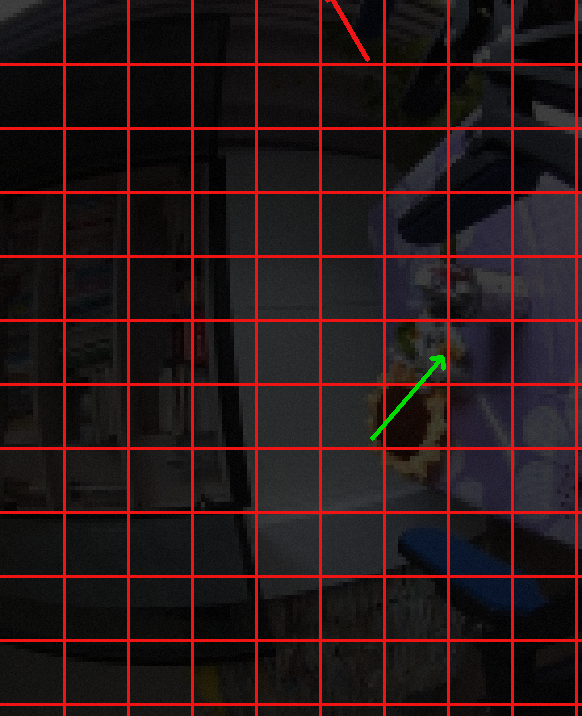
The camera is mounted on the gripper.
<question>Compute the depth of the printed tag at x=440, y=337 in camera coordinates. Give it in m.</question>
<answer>0.474 m</answer>
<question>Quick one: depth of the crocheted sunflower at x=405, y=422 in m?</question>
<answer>0.519 m</answer>
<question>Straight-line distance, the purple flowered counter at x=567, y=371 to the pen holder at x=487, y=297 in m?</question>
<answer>0.125 m</answer>
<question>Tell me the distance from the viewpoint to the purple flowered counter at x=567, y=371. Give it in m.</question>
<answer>0.277 m</answer>
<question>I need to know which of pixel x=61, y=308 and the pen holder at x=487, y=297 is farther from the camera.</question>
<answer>pixel x=61, y=308</answer>
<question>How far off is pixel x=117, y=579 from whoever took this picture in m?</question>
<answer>0.467 m</answer>
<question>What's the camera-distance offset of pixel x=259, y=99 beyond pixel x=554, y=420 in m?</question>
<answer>0.448 m</answer>
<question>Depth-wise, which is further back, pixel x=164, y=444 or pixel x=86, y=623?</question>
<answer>pixel x=164, y=444</answer>
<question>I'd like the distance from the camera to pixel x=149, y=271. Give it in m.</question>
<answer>1.120 m</answer>
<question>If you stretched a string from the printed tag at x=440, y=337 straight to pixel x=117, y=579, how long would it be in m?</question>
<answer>0.706 m</answer>
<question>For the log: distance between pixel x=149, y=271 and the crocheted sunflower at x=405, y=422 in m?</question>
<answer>1.012 m</answer>
